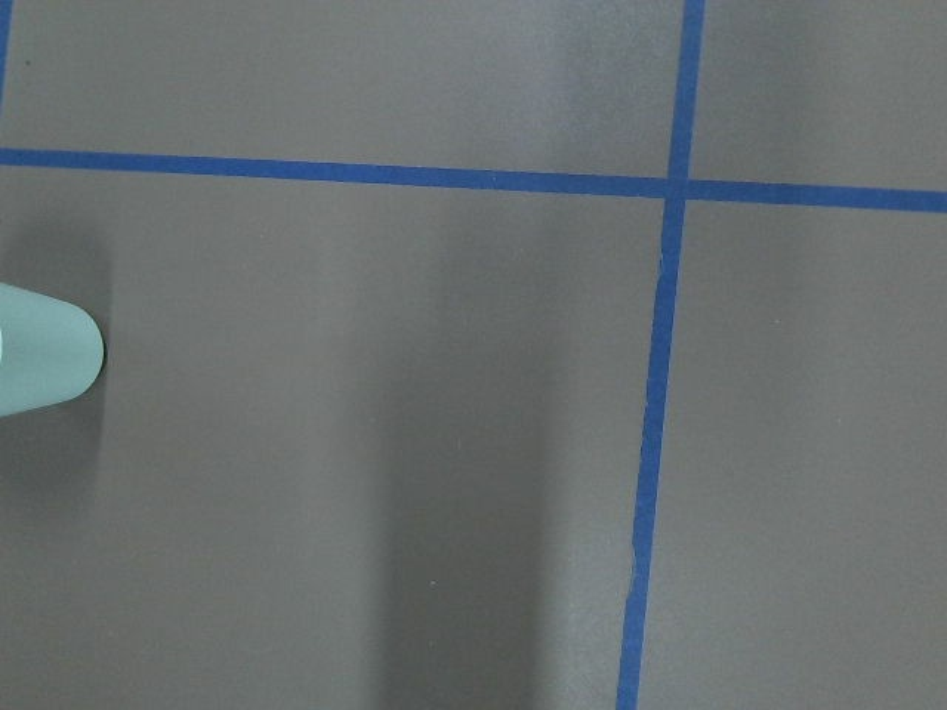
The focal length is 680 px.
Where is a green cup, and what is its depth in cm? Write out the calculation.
Location: (51, 340)
Edges: (51, 298), (51, 404)
Size in the image = 404 - 298 = 106 px
True size ≈ 5.6 cm
Distance from the camera = focal length · true size / size in the image = 680 · 5.6 / 106 = 35.9 cm
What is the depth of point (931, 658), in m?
0.32
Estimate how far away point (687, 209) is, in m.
0.34
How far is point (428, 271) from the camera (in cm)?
36.3
